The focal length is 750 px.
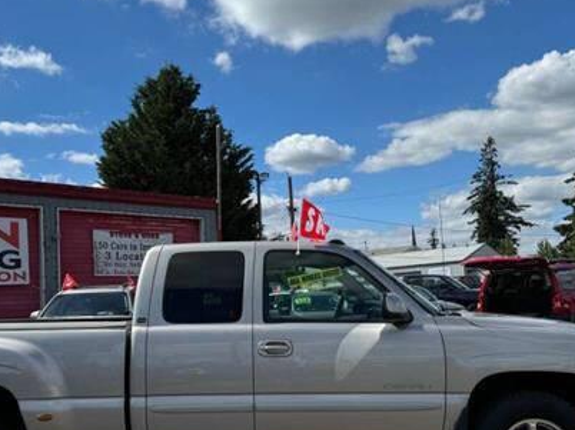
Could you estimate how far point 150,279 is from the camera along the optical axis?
5.22m

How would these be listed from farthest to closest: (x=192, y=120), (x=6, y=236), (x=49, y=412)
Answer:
(x=192, y=120), (x=6, y=236), (x=49, y=412)

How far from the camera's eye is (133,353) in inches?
195

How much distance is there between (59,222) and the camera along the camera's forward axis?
1778 centimetres

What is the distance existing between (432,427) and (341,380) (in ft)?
2.24

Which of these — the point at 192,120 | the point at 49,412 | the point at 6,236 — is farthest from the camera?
the point at 192,120

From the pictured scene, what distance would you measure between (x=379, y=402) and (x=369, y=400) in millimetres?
67

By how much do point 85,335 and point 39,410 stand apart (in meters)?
0.58

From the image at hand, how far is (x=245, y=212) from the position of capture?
45.7 meters

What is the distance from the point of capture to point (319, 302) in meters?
5.26

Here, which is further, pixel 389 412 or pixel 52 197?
pixel 52 197

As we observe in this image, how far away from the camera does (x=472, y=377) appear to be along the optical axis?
505cm

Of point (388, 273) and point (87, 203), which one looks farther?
point (87, 203)

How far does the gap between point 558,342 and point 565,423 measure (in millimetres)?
536

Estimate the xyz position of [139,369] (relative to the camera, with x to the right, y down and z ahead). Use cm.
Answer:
(-99, 103, 494)

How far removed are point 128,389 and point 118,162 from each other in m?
39.1

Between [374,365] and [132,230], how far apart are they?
1535cm

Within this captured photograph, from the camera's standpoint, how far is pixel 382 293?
525cm

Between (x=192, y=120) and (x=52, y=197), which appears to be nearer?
(x=52, y=197)

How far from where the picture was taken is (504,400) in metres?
5.13

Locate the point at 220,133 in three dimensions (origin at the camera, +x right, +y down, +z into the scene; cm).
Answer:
(-381, -464, 4301)

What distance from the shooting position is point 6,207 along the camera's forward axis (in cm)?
1677

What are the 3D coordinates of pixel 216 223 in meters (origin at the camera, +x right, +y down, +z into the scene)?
(-2.07, 0.25, 21.86)
